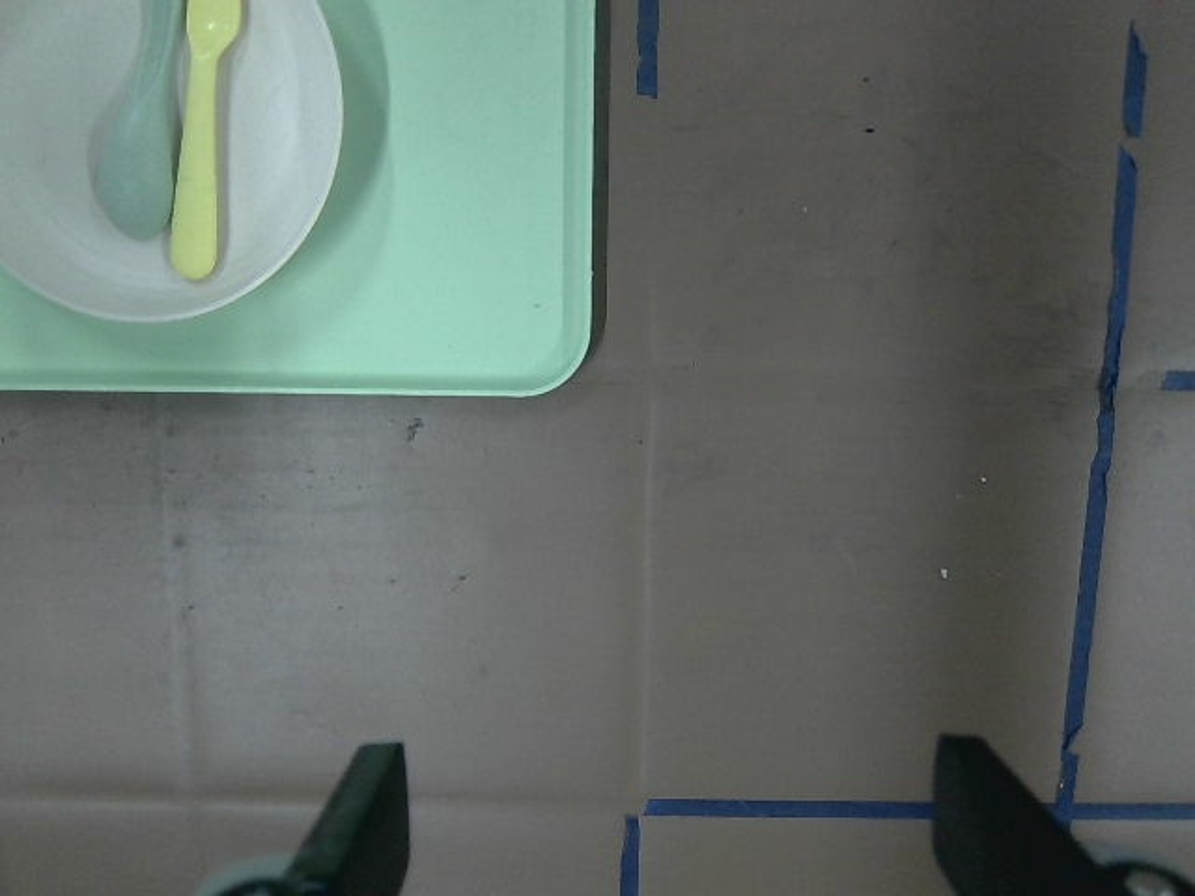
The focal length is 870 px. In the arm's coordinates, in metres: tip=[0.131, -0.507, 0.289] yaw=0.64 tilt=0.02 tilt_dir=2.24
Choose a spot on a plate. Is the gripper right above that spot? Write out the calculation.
Plate: pixel (68, 51)
Spot straight below the gripper: (630, 514)
Offset right in the image ≈ -0.261 m
Offset up in the image ≈ 0.232 m
Image right, in the arm's axes = (cos(yaw), sin(yaw)) = (cos(0.64), sin(0.64)) = (0.802, 0.597)
Image up, in the arm's axes = (-sin(yaw), cos(yaw)) = (-0.597, 0.802)
Move = offset right · image right + offset up · image up = -0.261 · (0.802, 0.597) + 0.232 · (-0.597, 0.802) = (-0.348, 0.030) m
Goal = tip + move = (0.131, -0.507) + (-0.348, 0.030) = (-0.217, -0.477) m
Distance to move = √((-0.348)² + 0.030²) = 0.349 m
Lined up (within 0.02 m)? 0.349 ≥ 0.02, so no
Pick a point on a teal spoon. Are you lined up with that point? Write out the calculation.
Teal spoon: pixel (135, 172)
Spot straight below the gripper: (630, 514)
Offset right in the image ≈ -0.233 m
Offset up in the image ≈ 0.174 m
Image right, in the arm's axes = (cos(yaw), sin(yaw)) = (cos(0.64), sin(0.64)) = (0.802, 0.597)
Image up, in the arm's axes = (-sin(yaw), cos(yaw)) = (-0.597, 0.802)
Move = offset right · image right + offset up · image up = -0.233 · (0.802, 0.597) + 0.174 · (-0.597, 0.802) = (-0.291, 0.000) m
Goal = tip + move = (0.131, -0.507) + (-0.291, 0.000) = (-0.160, -0.507) m
Distance to move = √((-0.291)² + 0.000²) = 0.291 m
Lined up (within 0.02 m)? 0.291 ≥ 0.02, so no
